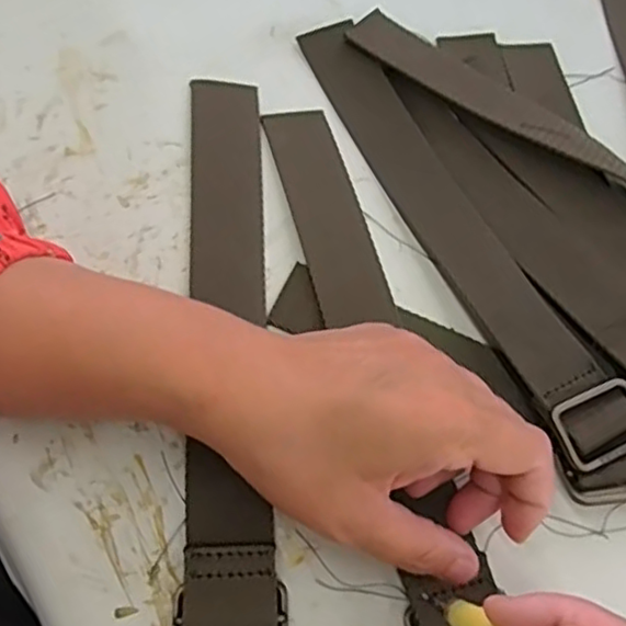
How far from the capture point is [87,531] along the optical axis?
0.277 meters

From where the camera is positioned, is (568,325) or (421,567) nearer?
(421,567)

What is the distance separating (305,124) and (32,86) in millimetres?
139

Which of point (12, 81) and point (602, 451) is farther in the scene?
point (12, 81)

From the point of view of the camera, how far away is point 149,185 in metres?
0.341

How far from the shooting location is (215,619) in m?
0.262

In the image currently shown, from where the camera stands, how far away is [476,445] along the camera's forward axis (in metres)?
0.239

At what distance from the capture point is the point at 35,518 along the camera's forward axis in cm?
27.8

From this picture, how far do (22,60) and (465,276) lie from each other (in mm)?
250

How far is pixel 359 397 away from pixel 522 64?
10.27 inches

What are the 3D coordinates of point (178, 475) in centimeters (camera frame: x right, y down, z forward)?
(-5.6, 6.8, 29.0)

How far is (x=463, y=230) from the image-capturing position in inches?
13.82

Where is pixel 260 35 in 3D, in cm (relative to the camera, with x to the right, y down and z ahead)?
(-2.9, -15.5, 39.1)

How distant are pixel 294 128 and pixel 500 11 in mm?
159

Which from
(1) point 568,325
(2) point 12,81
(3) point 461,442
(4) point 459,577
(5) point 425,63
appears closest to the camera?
(3) point 461,442

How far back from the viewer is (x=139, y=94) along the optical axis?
0.360 m

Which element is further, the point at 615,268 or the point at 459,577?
the point at 615,268

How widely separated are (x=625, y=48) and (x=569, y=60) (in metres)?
0.039

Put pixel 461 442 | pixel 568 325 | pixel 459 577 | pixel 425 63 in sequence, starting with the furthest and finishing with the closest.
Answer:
pixel 425 63
pixel 568 325
pixel 459 577
pixel 461 442

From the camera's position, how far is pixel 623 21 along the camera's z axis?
16.72 inches

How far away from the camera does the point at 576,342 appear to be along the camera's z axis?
31.6 centimetres

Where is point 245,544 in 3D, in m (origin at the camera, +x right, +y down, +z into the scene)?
(-0.027, 0.091, 0.273)

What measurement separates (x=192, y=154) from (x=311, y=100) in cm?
7.5
